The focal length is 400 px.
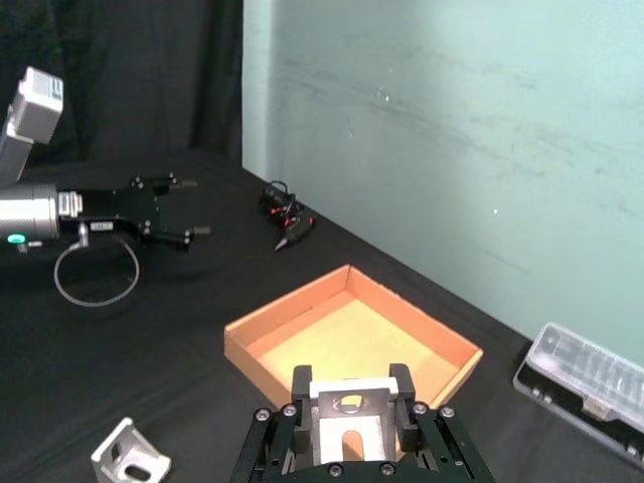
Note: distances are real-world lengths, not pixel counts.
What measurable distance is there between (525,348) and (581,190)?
0.326 metres

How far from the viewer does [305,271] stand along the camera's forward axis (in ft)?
1.907

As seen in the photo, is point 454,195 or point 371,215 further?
point 371,215

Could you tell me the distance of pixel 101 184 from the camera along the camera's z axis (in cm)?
71.7

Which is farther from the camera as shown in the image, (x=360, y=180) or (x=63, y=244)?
(x=360, y=180)

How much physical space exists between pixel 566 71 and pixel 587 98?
55 mm

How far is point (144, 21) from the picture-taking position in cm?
81.4

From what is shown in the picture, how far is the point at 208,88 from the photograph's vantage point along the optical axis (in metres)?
0.996

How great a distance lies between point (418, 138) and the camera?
86.0cm

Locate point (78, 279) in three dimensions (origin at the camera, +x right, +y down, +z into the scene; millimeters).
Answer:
(-300, 46, 487)

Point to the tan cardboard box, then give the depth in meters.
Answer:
(293, 320), 0.486 meters

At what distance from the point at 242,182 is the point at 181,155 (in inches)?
7.31

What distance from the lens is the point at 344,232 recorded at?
0.694m

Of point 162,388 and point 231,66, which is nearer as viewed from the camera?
point 162,388

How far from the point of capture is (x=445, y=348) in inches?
18.36

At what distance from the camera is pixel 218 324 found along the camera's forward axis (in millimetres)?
463

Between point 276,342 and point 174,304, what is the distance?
0.135 m

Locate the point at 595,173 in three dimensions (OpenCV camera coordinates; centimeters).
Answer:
(45.0, -11.4, 64.6)
